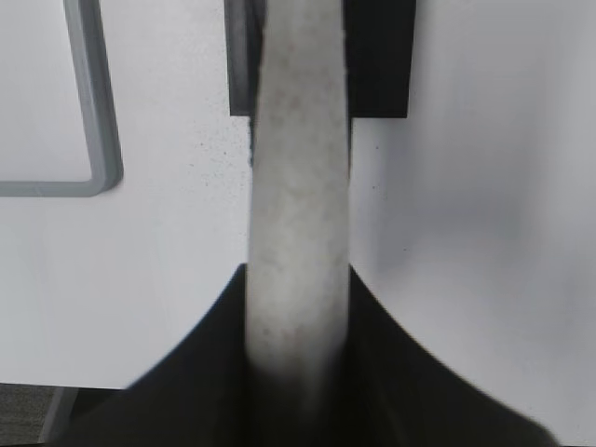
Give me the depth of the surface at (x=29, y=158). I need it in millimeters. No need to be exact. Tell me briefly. Estimated at 216mm.
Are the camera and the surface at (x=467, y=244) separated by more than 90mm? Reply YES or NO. YES.
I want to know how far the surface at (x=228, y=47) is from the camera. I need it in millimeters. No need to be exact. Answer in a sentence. It's about 195mm away.
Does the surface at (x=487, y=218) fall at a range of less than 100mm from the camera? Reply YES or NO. NO.
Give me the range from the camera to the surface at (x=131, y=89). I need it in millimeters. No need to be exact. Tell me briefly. Depth: 205mm.
